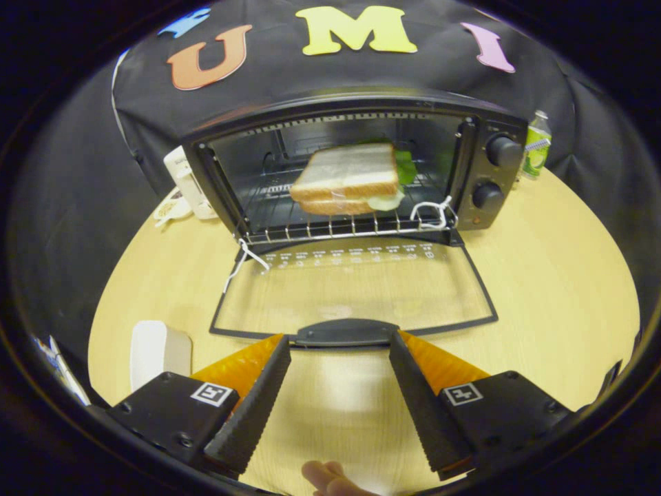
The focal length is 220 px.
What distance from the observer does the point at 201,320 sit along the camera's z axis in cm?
21.0

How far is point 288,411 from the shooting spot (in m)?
0.14

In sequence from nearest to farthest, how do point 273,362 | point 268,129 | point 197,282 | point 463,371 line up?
point 463,371 → point 273,362 → point 268,129 → point 197,282

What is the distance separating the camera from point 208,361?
17.4cm

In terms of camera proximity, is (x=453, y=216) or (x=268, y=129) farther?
(x=453, y=216)

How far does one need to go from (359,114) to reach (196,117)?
710 mm

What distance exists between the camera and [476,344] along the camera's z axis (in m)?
0.15

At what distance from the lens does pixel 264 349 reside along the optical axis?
11.9cm

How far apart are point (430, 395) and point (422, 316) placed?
0.13 meters

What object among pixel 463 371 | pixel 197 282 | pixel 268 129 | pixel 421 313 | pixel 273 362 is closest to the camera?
pixel 463 371

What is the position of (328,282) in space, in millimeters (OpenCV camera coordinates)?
(-3, 41, 228)

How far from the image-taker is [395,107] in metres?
0.12

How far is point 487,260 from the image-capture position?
8.33 inches

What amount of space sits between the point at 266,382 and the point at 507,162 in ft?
0.81

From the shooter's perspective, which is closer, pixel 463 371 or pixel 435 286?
pixel 463 371

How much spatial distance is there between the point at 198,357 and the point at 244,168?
0.827 feet

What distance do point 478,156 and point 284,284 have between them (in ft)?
0.79

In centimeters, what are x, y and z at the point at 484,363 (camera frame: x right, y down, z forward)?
(13.7, 11.9, 13.5)

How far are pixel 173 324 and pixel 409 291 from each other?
0.28m

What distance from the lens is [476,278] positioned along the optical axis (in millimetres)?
198

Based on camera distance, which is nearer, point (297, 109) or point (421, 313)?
point (297, 109)

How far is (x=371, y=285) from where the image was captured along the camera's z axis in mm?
217

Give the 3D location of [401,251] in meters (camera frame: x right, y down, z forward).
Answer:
(0.080, 0.005, 0.241)
